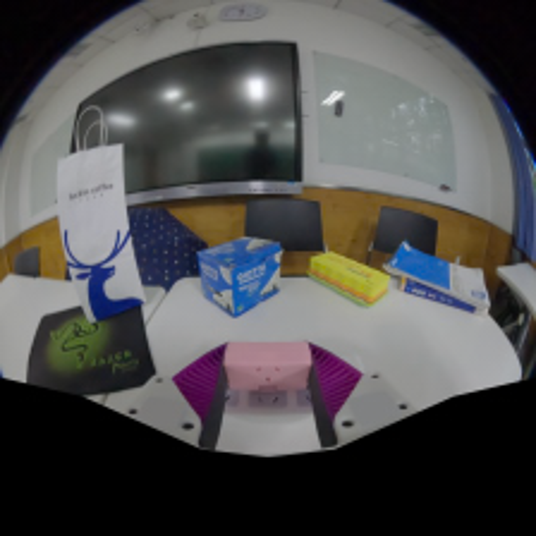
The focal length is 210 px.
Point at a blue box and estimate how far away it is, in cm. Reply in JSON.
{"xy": [238, 276], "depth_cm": 29.7}
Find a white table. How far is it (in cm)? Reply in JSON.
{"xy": [407, 324], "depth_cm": 28.3}
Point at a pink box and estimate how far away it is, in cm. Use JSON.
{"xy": [266, 372], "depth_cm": 13.0}
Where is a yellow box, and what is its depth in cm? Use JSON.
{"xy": [350, 278], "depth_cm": 35.7}
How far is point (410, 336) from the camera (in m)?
0.257
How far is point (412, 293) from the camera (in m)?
0.361
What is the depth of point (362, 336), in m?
0.272
